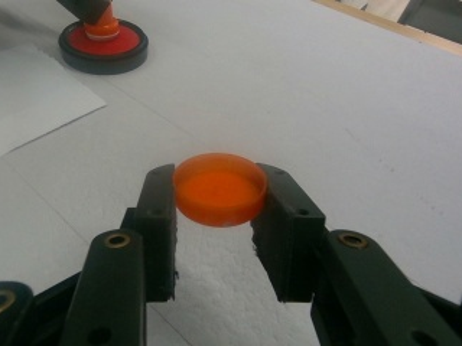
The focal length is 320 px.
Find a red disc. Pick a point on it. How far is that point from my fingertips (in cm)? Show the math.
Where the fingertips would meet: pixel (212, 190), depth: about 11.2 cm
Red disc: pixel (124, 42), depth: about 24.4 cm
Ahead = object depth - fingertip depth = 24.4 - 11.2 = 13.2 cm
Right of the fingertips: about -5.7 cm
Down from the fingertips: about -10.8 cm
Distance = sqrt(ahead^2 + right^2 + down^2) = sqrt(13.2^2 + (-5.7)^2 + (-10.8)^2) = 18.0 cm
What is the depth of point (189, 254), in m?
0.147
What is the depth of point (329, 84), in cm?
25.8
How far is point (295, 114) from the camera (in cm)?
22.6
